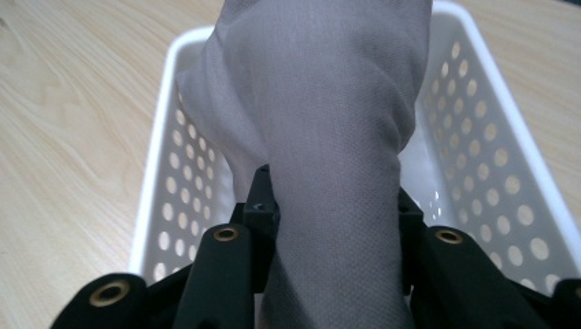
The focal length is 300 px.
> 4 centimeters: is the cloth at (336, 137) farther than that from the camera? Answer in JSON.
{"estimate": true}
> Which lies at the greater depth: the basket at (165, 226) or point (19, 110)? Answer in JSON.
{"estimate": "point (19, 110)"}
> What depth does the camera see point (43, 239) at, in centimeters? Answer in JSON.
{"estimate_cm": 21.0}
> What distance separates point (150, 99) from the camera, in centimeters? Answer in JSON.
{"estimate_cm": 25.9}
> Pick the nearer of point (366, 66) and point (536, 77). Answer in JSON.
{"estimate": "point (366, 66)"}
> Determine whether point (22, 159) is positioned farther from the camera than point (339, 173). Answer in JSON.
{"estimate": true}
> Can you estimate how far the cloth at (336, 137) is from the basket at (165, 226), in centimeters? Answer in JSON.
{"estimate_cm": 10.7}
